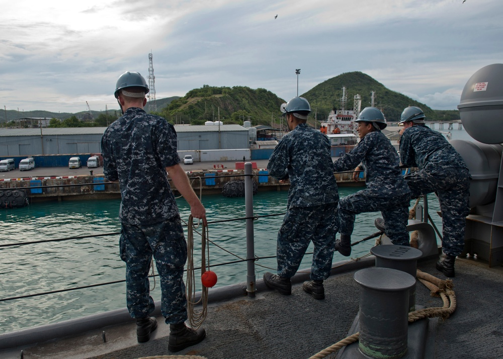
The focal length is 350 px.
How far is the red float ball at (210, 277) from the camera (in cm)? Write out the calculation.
Edge pixels: (209, 270), (209, 287)
Real span ≈ 13.2 cm
Apparent span = 287 − 270 = 17 px
Depth = focal length × real span ÷ apparent span = 350 × 13.2 ÷ 17 = 271.8 cm
